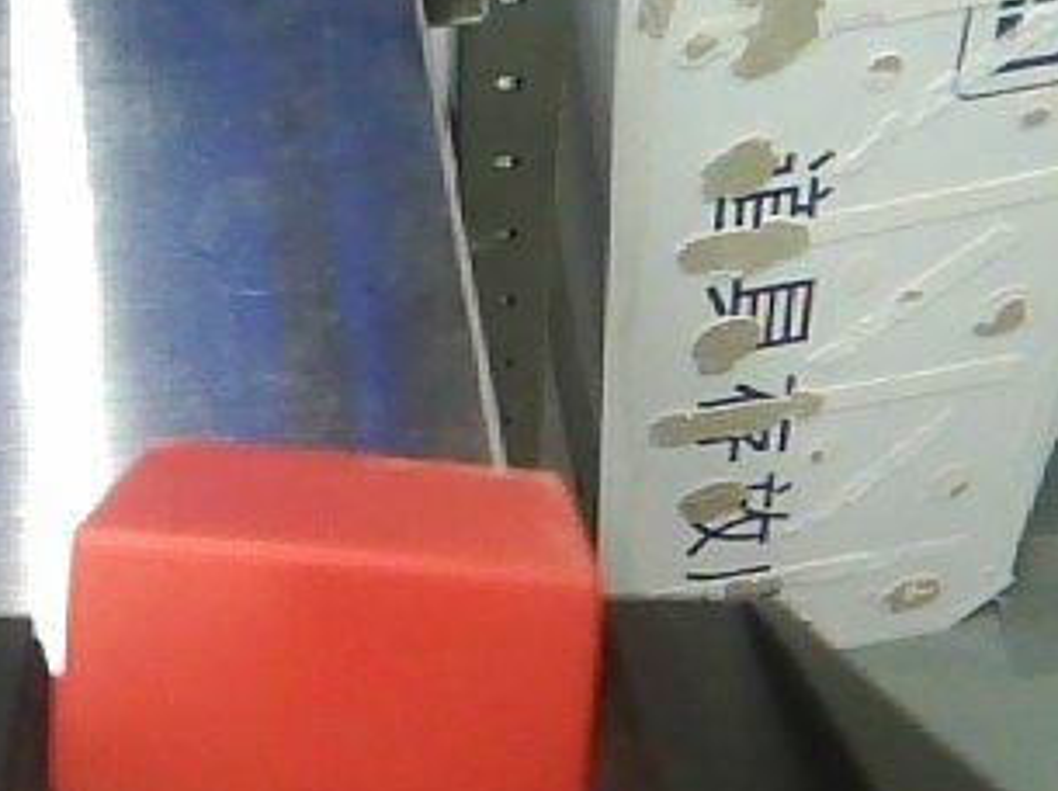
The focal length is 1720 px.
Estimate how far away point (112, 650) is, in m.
0.101
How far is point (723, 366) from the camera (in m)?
0.990
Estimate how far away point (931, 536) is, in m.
1.136
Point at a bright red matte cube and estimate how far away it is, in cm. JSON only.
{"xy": [331, 681], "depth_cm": 10.1}
